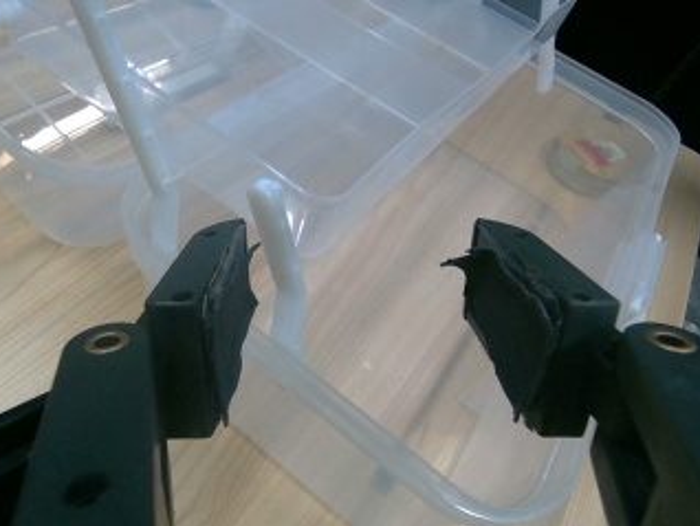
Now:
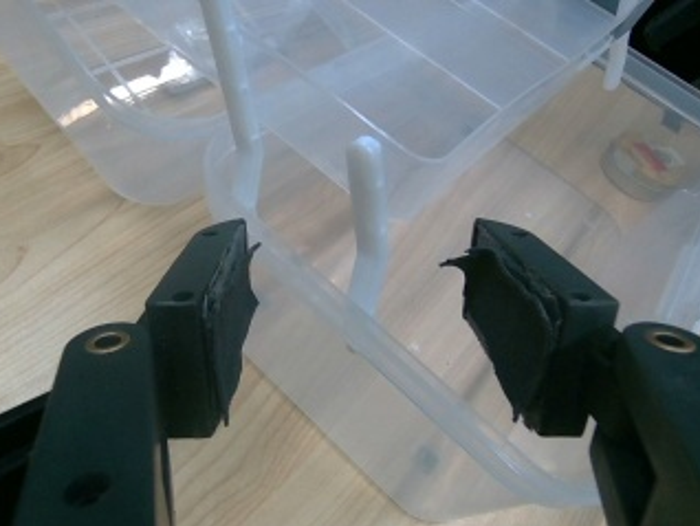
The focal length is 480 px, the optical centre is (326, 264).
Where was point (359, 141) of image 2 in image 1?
[258, 186]
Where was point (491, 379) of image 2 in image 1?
[447, 390]
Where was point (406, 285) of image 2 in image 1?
[356, 302]
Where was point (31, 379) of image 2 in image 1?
out of view
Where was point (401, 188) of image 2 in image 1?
[309, 225]
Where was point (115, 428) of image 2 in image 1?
on the gripper
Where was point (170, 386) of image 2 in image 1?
on the gripper
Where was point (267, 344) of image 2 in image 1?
hidden
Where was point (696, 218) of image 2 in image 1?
[629, 216]
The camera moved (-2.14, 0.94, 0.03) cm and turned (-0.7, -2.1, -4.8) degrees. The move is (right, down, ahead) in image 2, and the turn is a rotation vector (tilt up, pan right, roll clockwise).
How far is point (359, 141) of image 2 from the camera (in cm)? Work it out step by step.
In image 1: (258, 186)
Lens distortion: small
Without the rotation = (258, 186) rotated by (0.7, 2.1, 4.8) degrees = (283, 176)
Disparity in x = 283 - 359 = -76 px
Pixels from centre = 283 - 326 = -43 px
Depth = (focal length × move right - pixels from centre × move ahead) / disparity = (480 × (-2.14) - (-43) × 0.03) / (-76) = (-1027.2 - (-1.29)) / (-76) = -1025.91 / (-76) = 13.5 cm
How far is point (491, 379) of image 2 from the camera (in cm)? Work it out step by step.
In image 1: (447, 390)
Lens distortion: small
Without the rotation = (447, 390) rotated by (0.7, 2.1, 4.8) degrees = (455, 395)
Disparity in x = 455 - 491 = -36 px
Pixels from centre = 455 - 326 = 129 px
Depth = (focal length × move right - pixels from centre × move ahead) / disparity = (480 × (-2.14) - 129 × 0.03) / (-36) = (-1027.2 - 3.87) / (-36) = -1031.07 / (-36) = 28.6 cm
